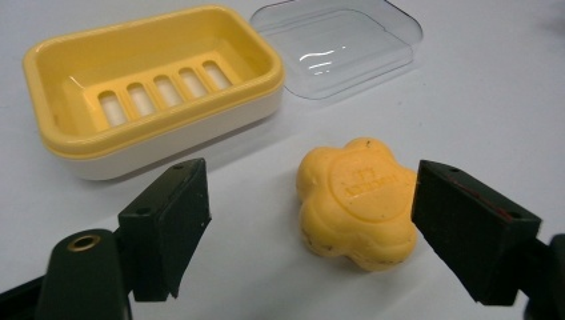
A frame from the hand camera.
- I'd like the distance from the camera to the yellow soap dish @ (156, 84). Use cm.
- About 19.5cm
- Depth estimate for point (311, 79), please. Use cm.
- About 22.0cm
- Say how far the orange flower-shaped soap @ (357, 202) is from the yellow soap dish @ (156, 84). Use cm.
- About 15.4cm
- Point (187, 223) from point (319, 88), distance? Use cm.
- About 16.3cm
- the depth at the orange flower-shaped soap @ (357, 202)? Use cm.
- About 12.3cm
